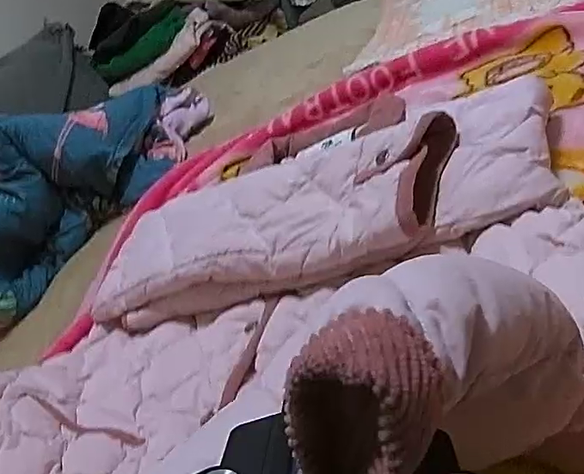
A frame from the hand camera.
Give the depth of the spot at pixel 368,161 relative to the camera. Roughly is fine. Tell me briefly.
The estimated depth of the spot at pixel 368,161 from the camera is 45 centimeters.
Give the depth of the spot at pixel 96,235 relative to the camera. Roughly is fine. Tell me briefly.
The estimated depth of the spot at pixel 96,235 from the camera is 110 centimeters.
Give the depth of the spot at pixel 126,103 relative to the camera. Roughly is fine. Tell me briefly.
The estimated depth of the spot at pixel 126,103 from the camera is 120 centimeters.
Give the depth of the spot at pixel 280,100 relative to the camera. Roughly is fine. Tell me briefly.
The estimated depth of the spot at pixel 280,100 from the camera is 114 centimeters.
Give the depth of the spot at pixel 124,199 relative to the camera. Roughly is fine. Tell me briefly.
The estimated depth of the spot at pixel 124,199 from the camera is 111 centimeters.
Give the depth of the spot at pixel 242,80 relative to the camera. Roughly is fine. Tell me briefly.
The estimated depth of the spot at pixel 242,80 from the camera is 157 centimeters.
